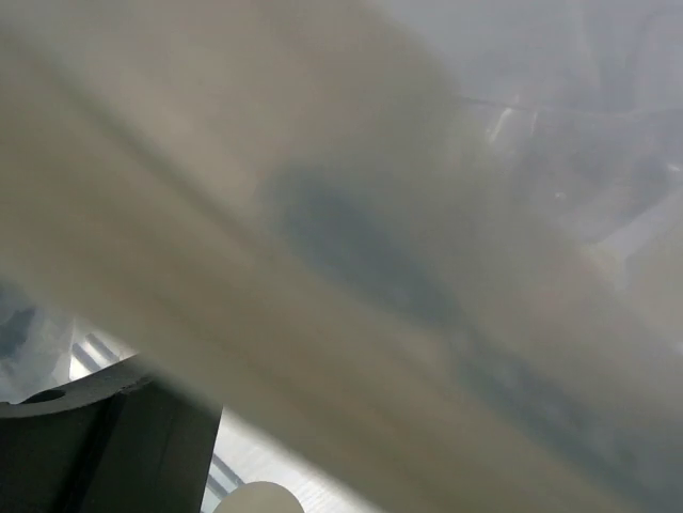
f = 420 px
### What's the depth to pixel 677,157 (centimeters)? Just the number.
16.1

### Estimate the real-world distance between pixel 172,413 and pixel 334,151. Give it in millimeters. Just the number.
142

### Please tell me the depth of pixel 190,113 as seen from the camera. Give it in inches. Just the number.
8.5

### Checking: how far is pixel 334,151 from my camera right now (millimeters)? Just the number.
201

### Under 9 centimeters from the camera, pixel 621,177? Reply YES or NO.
NO

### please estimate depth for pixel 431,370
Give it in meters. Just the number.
0.213

